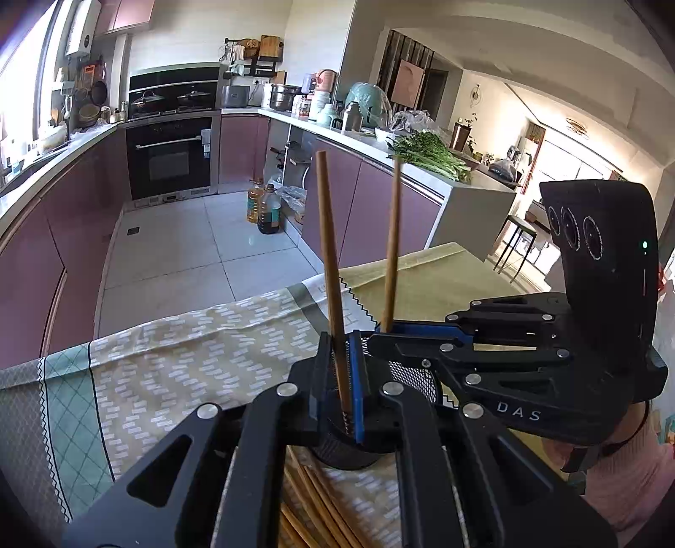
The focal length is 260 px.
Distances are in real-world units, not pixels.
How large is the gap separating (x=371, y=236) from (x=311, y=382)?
96.6 centimetres

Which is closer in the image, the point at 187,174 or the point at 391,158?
the point at 391,158

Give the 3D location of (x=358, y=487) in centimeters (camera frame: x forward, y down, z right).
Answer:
(16.4, 18.2, 1.6)

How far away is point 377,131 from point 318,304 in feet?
3.168

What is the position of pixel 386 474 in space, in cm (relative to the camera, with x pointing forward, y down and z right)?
(17.5, 17.7, 4.1)

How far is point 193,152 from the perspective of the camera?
175.8 cm

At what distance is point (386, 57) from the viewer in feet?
8.480

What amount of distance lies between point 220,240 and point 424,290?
156.7cm

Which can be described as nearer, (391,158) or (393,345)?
(393,345)

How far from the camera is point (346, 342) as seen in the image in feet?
0.385

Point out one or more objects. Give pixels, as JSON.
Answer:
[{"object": "chopstick", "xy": [330, 269]}]

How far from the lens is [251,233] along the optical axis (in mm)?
1756

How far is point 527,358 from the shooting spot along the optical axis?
0.090 metres

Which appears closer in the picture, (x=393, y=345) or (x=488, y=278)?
(x=393, y=345)

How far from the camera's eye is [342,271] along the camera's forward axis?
0.372 m

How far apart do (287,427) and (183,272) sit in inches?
60.52

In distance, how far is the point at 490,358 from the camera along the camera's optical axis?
0.100 m

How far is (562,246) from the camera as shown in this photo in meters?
0.110
